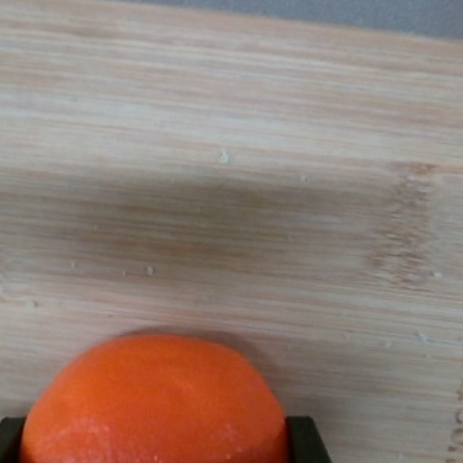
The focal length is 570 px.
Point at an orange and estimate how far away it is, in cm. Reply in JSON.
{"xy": [153, 453], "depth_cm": 12.2}
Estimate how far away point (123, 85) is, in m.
0.157
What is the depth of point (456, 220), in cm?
16.1
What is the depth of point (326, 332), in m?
0.168
